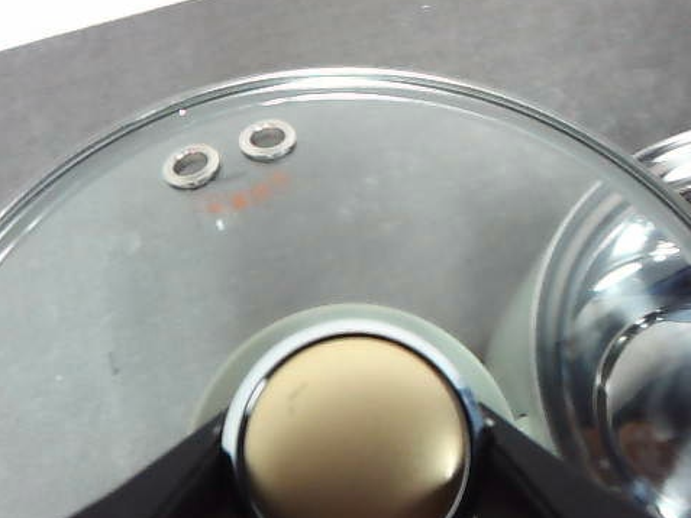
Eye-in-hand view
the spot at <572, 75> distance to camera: 47.8 cm
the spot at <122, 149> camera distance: 18.1 cm
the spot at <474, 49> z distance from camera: 50.1 cm
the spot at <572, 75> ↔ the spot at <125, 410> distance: 38.2 cm
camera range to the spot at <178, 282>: 45.1 cm
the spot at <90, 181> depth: 17.8 cm
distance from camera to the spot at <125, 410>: 41.1 cm
